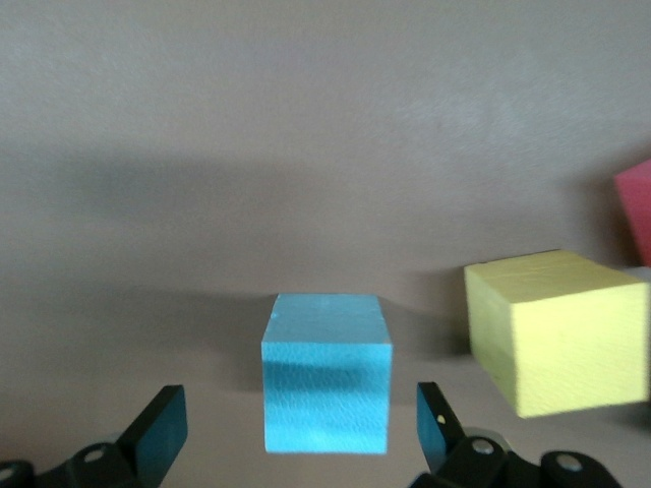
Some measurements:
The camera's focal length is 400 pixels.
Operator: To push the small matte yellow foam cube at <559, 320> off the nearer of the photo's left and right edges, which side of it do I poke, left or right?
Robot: Left
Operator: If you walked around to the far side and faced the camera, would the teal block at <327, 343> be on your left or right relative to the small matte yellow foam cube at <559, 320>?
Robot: Right
